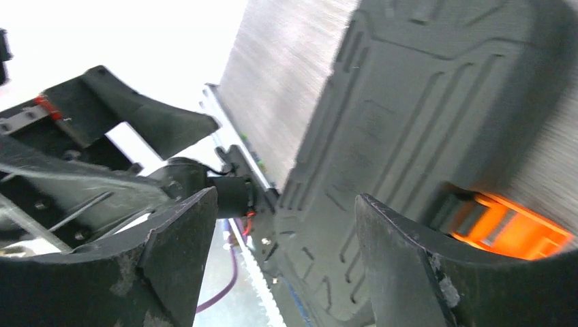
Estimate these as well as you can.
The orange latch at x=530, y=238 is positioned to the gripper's right.
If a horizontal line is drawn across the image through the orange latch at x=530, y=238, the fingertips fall above it.
